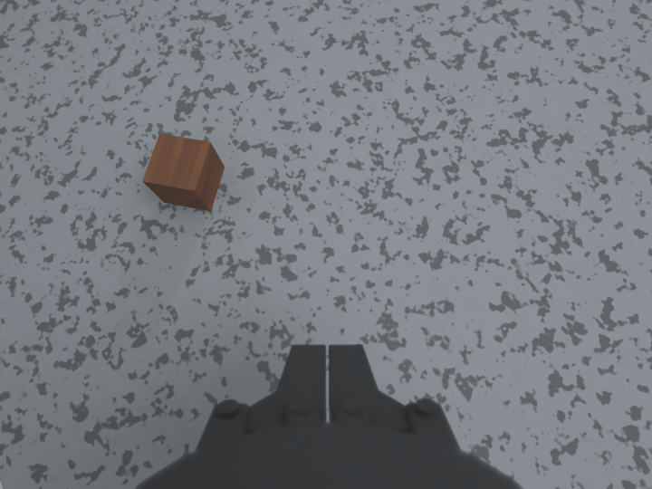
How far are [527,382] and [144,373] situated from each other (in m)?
0.150

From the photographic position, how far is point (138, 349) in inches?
7.16

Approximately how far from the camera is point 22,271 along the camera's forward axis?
19.4 cm

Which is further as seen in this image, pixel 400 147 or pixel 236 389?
pixel 400 147

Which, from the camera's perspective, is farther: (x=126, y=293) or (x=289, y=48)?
(x=289, y=48)

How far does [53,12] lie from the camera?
0.236 meters

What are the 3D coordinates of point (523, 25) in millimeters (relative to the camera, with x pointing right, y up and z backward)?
(97, 108, -220)

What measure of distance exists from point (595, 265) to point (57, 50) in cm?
27.5

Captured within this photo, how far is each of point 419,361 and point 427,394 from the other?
0.041 ft

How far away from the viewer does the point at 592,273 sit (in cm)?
18.2

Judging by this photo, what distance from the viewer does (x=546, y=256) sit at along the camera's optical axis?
0.607 ft

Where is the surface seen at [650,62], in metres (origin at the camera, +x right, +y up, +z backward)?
(0.153, 0.086, -0.210)

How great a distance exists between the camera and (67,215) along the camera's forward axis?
7.91 inches

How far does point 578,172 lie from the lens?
195mm

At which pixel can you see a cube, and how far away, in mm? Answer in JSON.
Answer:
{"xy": [184, 172], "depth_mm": 180}

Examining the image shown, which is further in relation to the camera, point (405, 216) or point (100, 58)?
point (100, 58)

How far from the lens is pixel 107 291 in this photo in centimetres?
19.0

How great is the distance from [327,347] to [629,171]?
0.498ft
